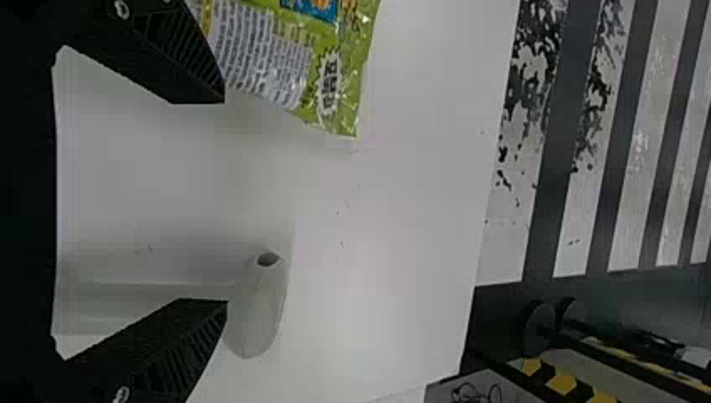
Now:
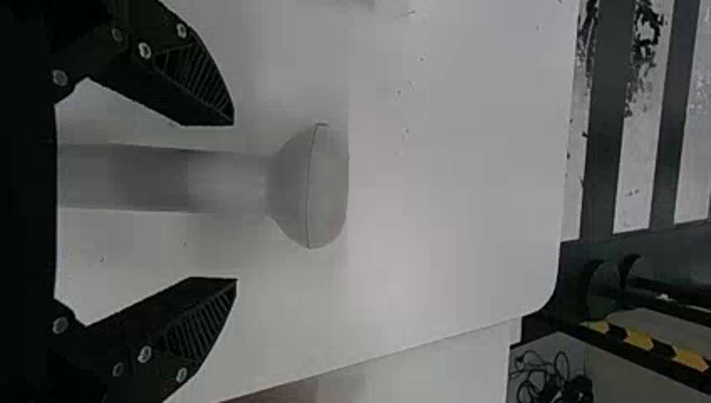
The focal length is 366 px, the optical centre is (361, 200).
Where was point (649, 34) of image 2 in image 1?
[598, 101]
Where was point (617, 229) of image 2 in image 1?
[557, 273]
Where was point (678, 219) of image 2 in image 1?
[611, 267]
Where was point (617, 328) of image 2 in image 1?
[549, 366]
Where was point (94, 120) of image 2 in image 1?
[90, 248]
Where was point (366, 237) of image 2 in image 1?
[299, 326]
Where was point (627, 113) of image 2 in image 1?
[574, 169]
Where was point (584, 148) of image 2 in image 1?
[533, 198]
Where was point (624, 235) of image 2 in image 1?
[562, 280]
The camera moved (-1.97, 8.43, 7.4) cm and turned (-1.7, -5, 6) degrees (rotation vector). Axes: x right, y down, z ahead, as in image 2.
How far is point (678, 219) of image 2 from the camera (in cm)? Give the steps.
Same point in image 1: (611, 267)
Lens distortion: small
With the camera's turn undone = (611, 267) rotated by (1.7, 5, -6) degrees = (665, 230)
Disparity in x = 665 - 678 = -13 px
Pixels from centre = 665 - 361 = 304 px
Depth = (focal length * move right - pixels from centre * move ahead) / disparity = (366 * (-1.97) - 304 * 7.4) / (-13) = (-721.02 - 2249.6) / (-13) = -2970.62 / (-13) = 228.5 cm
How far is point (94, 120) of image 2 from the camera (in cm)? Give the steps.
Same point in image 1: (90, 248)
Lens distortion: small
With the camera's turn undone = (90, 248) rotated by (1.7, 5, -6) degrees = (143, 259)
Disparity in y = 259 - 120 = 139 px
Pixels from centre = 259 - 200 = 59 px
Depth = (focal length * move down - pixels from centre * move ahead) / disparity = (366 * 8.43 - 59 * 7.4) / 139 = (3085.38 - 436.6) / 139 = 2648.78 / 139 = 19.1 cm
